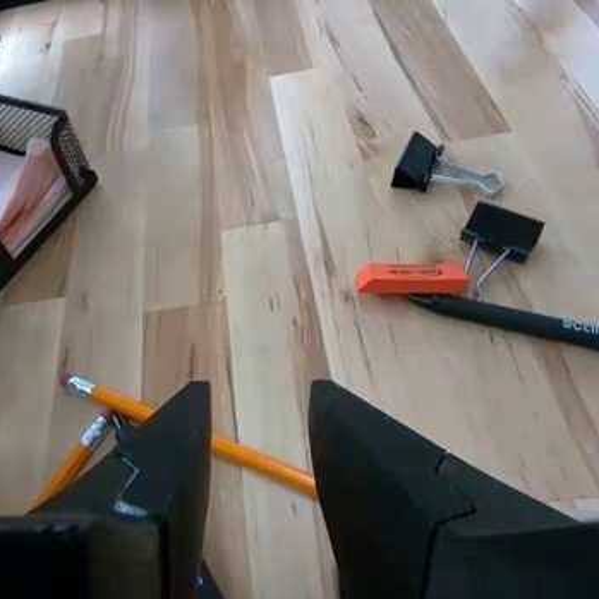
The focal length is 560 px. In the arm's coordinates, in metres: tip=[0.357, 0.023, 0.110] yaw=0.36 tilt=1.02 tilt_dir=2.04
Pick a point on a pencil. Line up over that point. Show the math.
Pencil: pixel (294, 477)
Where the gripper would land: (310, 572)
Gap right in the image ≈ -0.003 m
Gap up in the image ≈ 0.033 m
Image right, in the arm's axes = (cos(yaw), sin(yaw)) = (cos(0.36), sin(0.36)) = (0.936, 0.352)
Image up, in the arm's axes = (-sin(yaw), cos(yaw)) = (-0.352, 0.936)
Move = gap right × image right + gap up × image up = -0.003 × (0.936, 0.352) + 0.033 × (-0.352, 0.936) = (-0.014, 0.030) m
New position = tip + move = (0.357, 0.023) + (-0.014, 0.030) = (0.343, 0.053) m
Distance to move = √((-0.014)² + 0.030²) = 0.033 m
Lined up already (within 0.02 m)? 0.033 ≥ 0.02, so no
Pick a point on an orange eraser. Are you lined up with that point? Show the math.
Orange eraser: pixel (381, 277)
Where the gripper would land: (310, 572)
Gap right in the image ≈ 0.047 m
Gap up in the image ≈ 0.122 m
Image right, in the arm's axes = (cos(yaw), sin(yaw)) = (cos(0.36), sin(0.36)) = (0.936, 0.352)
Image up, in the arm's axes = (-sin(yaw), cos(yaw)) = (-0.352, 0.936)
Move = gap right × image right + gap up × image up = 0.047 × (0.936, 0.352) + 0.122 × (-0.352, 0.936) = (0.001, 0.131) m
New position = tip + move = (0.357, 0.023) + (0.001, 0.131) = (0.358, 0.154) m
Distance to move = √(0.001² + 0.131²) = 0.131 m
Lined up (within 0.02 m)? 0.131 ≥ 0.02, so no
